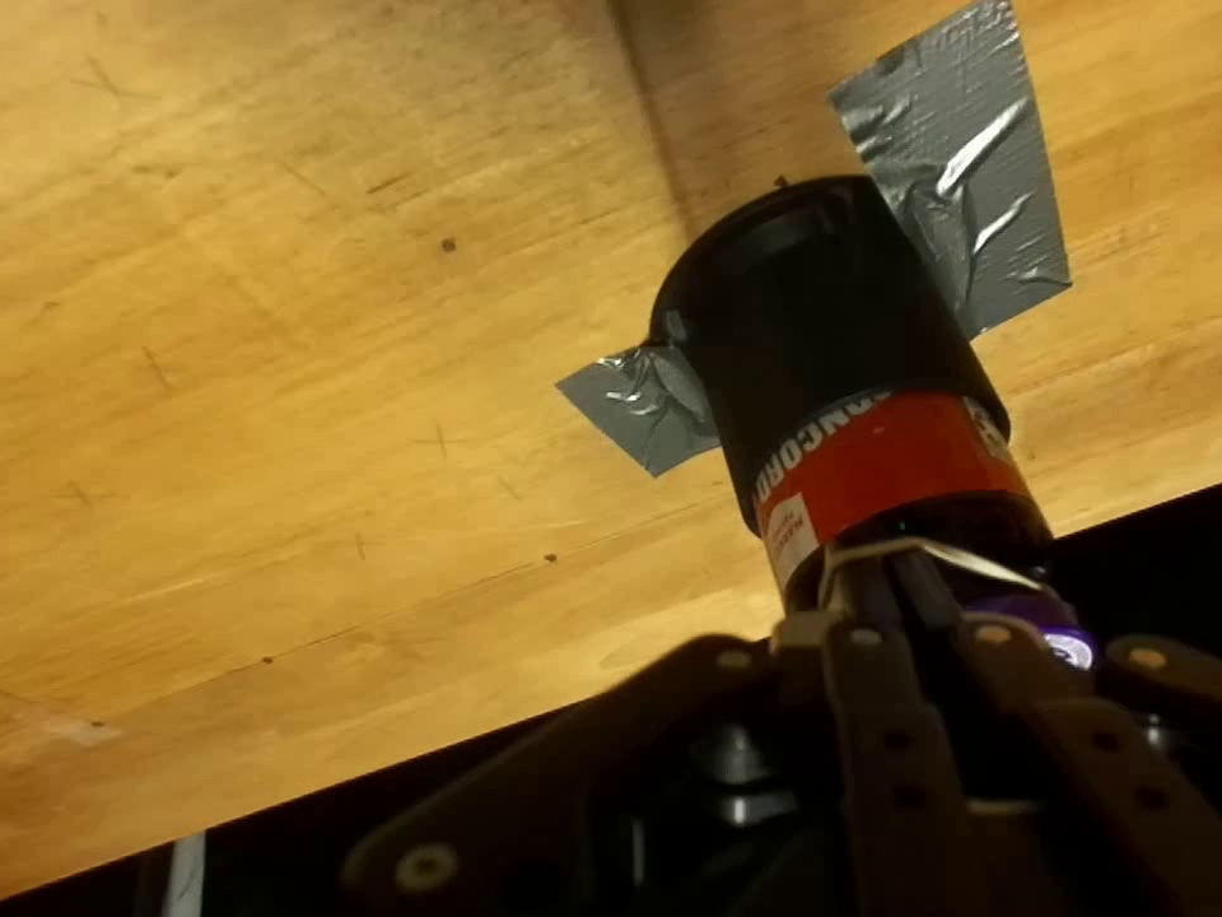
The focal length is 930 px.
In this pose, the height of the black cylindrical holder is 5.9 centimetres.
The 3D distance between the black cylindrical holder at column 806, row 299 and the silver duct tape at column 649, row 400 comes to 8.8 centimetres.
